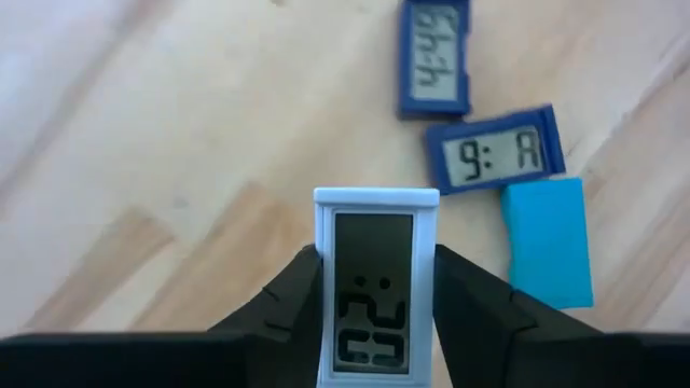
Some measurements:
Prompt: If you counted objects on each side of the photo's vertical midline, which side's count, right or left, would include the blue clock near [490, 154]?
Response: right

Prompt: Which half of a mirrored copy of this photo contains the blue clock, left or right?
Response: left

